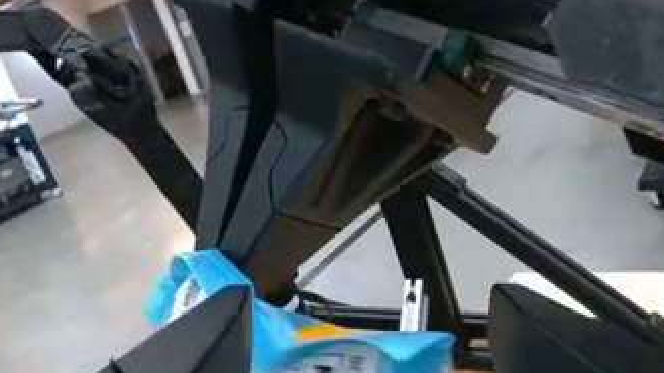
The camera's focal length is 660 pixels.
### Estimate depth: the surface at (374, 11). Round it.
About 14 cm.

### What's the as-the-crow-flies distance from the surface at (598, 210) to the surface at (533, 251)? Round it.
About 232 cm.

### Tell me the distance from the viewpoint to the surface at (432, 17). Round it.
About 14 cm.

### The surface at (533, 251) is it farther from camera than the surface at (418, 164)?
Yes.

